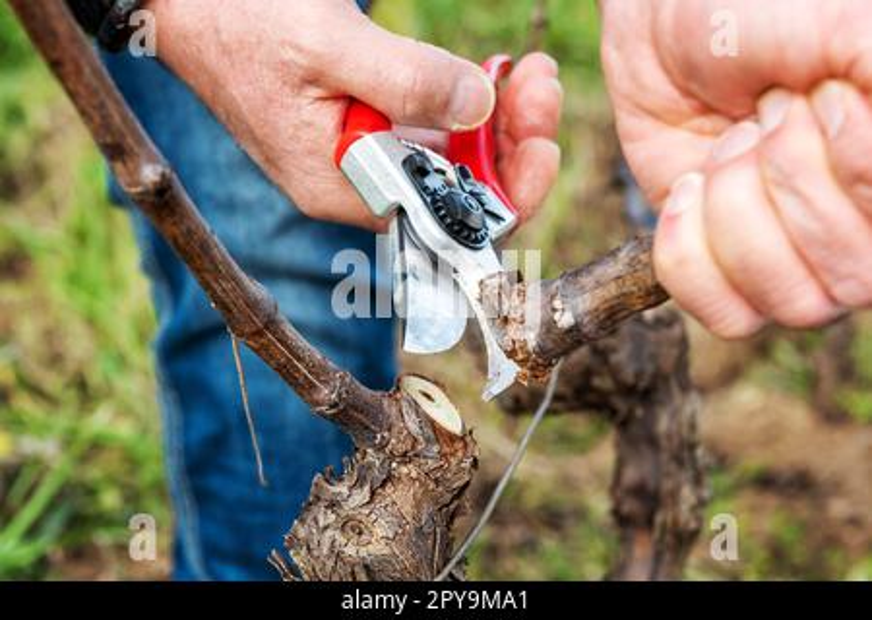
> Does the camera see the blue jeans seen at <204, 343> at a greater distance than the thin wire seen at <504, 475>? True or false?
True.
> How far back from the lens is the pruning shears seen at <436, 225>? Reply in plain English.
About 77.3 centimetres.
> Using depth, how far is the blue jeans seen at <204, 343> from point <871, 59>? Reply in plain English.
Best guess: 45.4 centimetres.
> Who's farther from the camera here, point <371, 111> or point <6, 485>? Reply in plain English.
That's point <6, 485>.
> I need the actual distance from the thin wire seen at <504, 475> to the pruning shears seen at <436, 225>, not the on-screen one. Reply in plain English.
Straight line: 13.0 centimetres.
